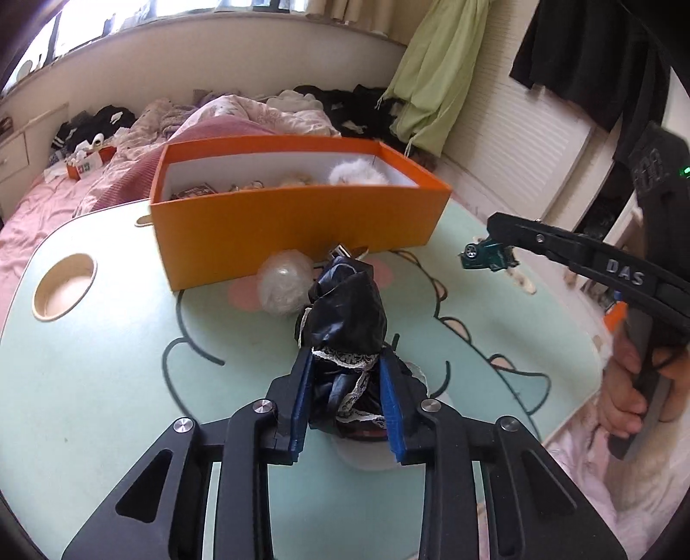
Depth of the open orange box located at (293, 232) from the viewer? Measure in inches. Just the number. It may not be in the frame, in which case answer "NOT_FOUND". 6.5
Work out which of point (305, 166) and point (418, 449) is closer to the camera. point (418, 449)
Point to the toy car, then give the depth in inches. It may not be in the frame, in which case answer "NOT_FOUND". NOT_FOUND
